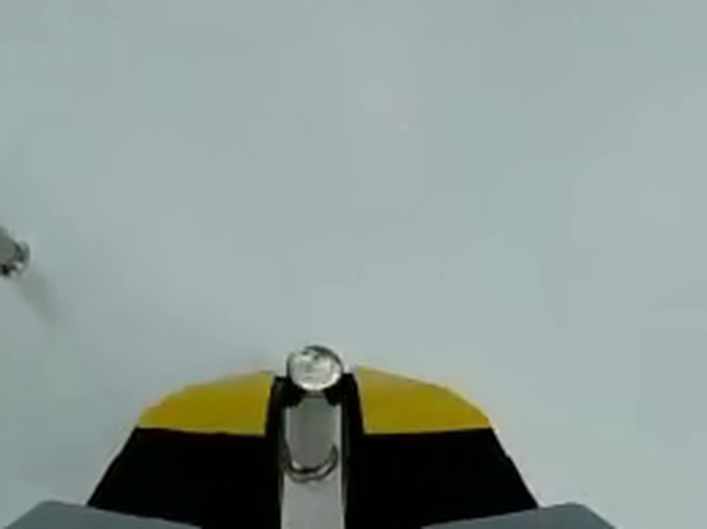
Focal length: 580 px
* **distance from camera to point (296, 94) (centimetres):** 22.0
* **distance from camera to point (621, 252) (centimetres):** 18.8
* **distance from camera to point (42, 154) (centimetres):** 21.1
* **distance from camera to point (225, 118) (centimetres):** 21.6
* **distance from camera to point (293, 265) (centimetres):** 19.0
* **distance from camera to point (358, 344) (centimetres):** 17.8
